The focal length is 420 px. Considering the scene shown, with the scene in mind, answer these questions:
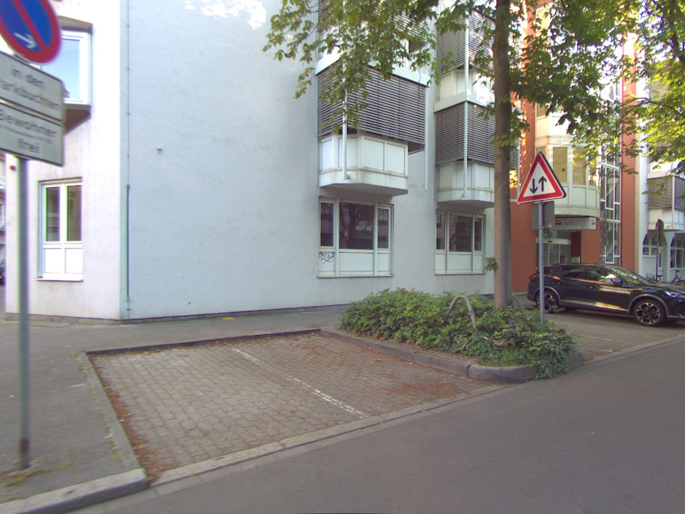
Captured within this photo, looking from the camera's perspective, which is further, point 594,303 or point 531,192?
point 594,303

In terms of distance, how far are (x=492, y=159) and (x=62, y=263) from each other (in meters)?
9.03

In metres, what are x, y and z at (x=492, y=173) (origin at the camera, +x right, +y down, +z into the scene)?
(2.39, -1.28, 6.70)

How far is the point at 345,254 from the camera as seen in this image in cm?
1214

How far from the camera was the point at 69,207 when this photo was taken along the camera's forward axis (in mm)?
11455

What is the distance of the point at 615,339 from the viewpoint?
821 cm

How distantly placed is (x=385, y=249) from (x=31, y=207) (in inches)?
357

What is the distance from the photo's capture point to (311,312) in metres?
10.6

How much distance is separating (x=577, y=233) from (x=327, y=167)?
619 inches

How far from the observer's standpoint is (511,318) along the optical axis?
21.1 feet

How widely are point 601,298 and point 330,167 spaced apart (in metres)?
8.24

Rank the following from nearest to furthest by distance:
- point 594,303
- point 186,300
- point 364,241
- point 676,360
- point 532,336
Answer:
point 532,336, point 676,360, point 186,300, point 594,303, point 364,241

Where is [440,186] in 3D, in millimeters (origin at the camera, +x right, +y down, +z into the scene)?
(3272, -2266, 14016)

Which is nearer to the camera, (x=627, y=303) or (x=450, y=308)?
(x=450, y=308)

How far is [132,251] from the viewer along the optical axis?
878 centimetres

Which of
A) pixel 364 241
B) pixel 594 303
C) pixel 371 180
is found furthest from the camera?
pixel 364 241

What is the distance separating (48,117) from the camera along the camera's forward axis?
127 inches

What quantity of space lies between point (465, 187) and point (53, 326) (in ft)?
37.9

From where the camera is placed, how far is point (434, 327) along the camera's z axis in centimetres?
686

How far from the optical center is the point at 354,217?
1604cm

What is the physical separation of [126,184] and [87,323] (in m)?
2.82

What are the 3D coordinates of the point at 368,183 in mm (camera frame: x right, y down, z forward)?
(714, -1922, 11402)

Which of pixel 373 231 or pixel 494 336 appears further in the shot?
pixel 373 231
